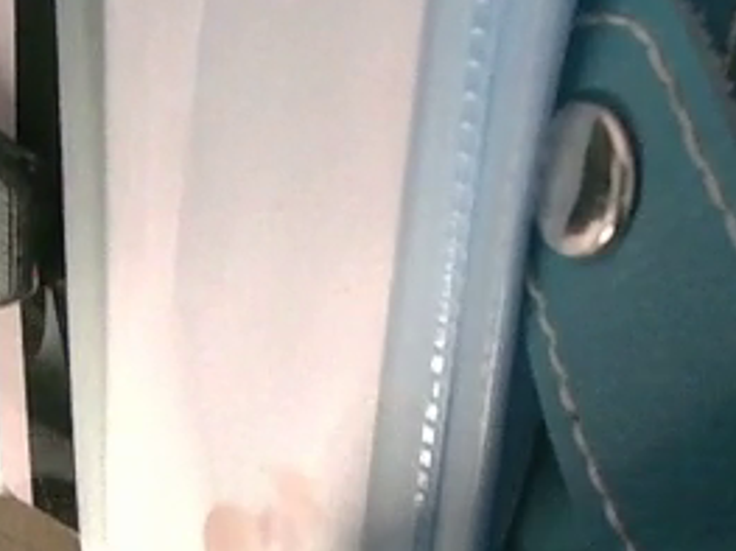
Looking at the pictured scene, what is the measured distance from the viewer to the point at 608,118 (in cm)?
6.5

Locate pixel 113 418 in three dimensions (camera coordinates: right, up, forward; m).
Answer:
(-0.026, -0.015, 0.111)

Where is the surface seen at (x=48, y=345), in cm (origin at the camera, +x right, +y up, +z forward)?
(-3.4, -0.7, 11.5)

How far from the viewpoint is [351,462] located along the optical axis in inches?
3.45

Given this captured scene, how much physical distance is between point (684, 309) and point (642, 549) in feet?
0.053

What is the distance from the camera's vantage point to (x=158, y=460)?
108 mm

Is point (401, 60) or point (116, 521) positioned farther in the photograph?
point (116, 521)

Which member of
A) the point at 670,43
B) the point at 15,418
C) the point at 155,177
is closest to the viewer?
the point at 670,43

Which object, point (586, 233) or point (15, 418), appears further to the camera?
point (15, 418)

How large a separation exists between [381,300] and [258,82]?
1.9cm

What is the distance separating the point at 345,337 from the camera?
3.31 inches

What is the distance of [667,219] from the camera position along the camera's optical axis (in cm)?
6.4

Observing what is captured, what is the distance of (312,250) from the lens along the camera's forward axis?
8.5 centimetres

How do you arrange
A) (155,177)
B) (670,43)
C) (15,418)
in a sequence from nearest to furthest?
1. (670,43)
2. (155,177)
3. (15,418)

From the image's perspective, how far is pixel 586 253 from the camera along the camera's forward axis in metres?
0.068

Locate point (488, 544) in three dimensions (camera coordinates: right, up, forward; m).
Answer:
(0.009, -0.020, 0.083)

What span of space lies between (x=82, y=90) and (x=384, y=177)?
0.038 meters

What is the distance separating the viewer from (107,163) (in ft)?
0.332

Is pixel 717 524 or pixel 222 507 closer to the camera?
pixel 717 524

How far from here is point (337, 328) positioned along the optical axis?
85mm
